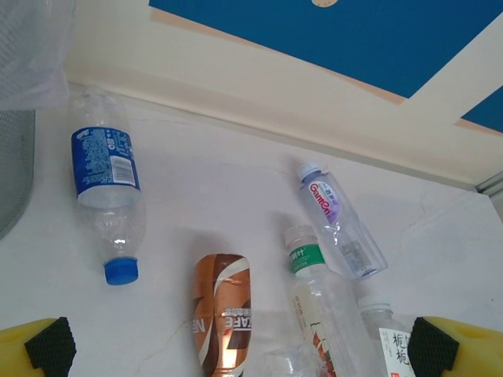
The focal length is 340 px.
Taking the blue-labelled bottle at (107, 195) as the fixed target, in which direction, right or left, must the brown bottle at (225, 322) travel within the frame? left
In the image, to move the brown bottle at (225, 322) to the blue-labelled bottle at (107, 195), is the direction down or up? up
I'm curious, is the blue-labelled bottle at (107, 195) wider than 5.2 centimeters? yes
